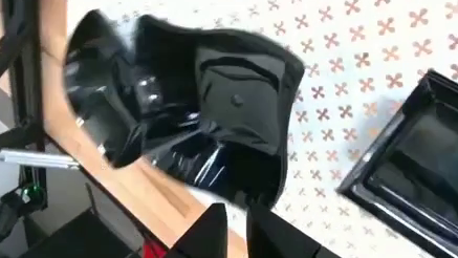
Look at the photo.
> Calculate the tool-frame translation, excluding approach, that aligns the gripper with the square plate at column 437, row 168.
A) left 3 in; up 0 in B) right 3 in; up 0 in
B)
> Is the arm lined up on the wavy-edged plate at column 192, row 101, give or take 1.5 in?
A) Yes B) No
A)
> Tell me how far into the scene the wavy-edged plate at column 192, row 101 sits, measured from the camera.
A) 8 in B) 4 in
A)
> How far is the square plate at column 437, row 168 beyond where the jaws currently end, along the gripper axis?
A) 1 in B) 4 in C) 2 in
A)
